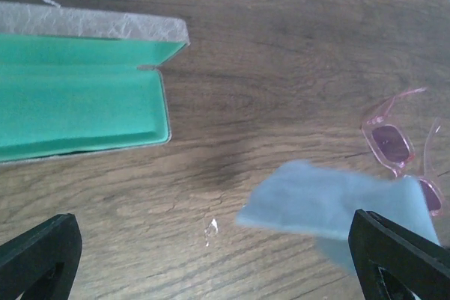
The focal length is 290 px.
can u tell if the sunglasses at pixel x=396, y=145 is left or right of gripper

right

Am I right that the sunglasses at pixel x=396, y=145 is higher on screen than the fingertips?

yes

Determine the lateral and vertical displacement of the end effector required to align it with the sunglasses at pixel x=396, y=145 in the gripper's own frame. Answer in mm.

right by 228 mm, then down by 106 mm

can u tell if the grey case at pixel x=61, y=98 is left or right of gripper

left

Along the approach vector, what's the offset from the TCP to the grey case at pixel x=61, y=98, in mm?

140 mm

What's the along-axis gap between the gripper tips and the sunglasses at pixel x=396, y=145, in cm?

24.6 cm

